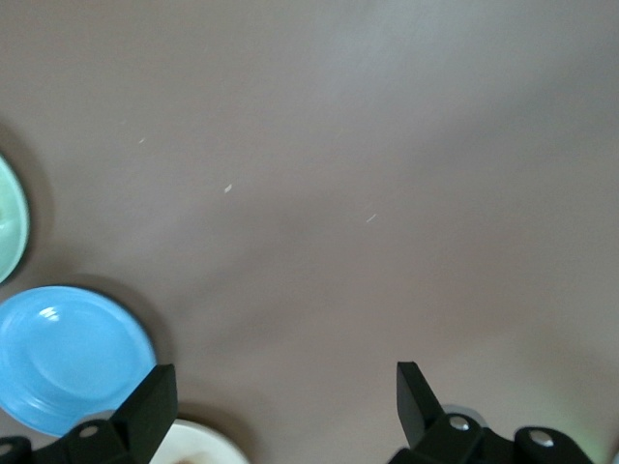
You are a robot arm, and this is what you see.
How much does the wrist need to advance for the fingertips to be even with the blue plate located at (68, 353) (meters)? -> That'd be 0.269 m.
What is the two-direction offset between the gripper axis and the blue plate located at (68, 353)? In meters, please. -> The gripper should go 0.277 m left and 0.115 m down.
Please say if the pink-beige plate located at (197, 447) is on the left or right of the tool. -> Left, as far as I can tell.
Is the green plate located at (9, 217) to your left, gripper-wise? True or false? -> true
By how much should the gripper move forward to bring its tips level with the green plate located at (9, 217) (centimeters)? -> Approx. 24.5 cm.
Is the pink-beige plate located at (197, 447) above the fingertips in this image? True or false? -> False.
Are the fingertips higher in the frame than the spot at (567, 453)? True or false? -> True.
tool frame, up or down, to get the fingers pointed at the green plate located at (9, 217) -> It's up.
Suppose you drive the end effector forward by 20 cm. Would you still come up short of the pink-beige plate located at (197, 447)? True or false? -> true
